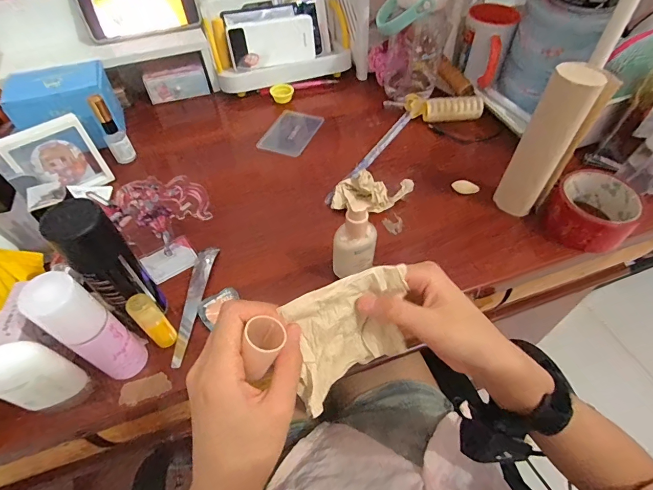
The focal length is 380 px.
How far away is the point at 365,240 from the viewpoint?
36.5 cm

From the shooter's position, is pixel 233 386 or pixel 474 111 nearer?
pixel 233 386

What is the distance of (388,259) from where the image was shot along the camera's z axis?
1.460 ft

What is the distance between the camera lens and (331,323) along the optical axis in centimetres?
26.2

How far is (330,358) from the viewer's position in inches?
10.48

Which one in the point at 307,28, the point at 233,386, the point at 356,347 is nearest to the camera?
the point at 233,386

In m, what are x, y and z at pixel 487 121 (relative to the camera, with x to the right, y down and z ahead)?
(0.254, -0.191, 0.594)

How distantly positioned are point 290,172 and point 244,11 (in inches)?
13.99

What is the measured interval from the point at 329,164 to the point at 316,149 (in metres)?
0.05

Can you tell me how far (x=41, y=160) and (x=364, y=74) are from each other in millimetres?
498

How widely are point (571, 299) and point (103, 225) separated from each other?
29.05 inches

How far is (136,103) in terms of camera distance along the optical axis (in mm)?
636

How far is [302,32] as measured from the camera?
659 mm

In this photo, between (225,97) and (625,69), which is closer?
(625,69)

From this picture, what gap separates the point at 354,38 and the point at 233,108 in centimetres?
24.1

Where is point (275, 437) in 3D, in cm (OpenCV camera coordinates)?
(-3.1, 11.8, 22.3)

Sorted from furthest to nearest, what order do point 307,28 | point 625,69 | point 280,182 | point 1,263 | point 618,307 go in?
point 618,307 > point 280,182 > point 307,28 > point 625,69 > point 1,263

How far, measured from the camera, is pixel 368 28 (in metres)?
0.62

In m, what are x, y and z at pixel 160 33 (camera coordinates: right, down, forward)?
(-0.260, -0.331, 0.615)

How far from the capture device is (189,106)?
0.67m

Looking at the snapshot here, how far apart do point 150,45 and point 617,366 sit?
1.46 metres

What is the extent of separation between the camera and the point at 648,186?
0.47 m
